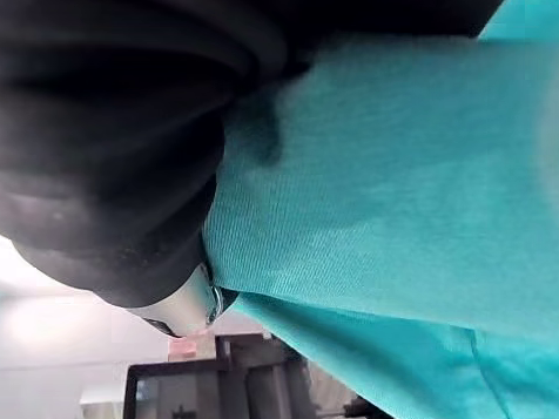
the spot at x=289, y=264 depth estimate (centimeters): 8
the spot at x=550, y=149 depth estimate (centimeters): 8
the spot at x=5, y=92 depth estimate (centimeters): 5
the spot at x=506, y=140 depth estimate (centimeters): 8
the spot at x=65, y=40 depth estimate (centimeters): 5
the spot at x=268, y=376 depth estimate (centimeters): 98
